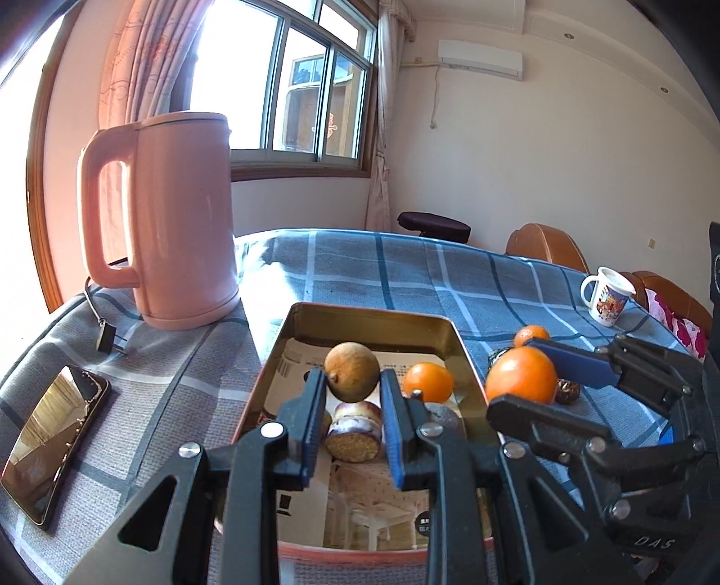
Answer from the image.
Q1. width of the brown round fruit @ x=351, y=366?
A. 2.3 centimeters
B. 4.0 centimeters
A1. A

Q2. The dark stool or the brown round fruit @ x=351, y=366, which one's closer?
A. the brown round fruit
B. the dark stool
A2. A

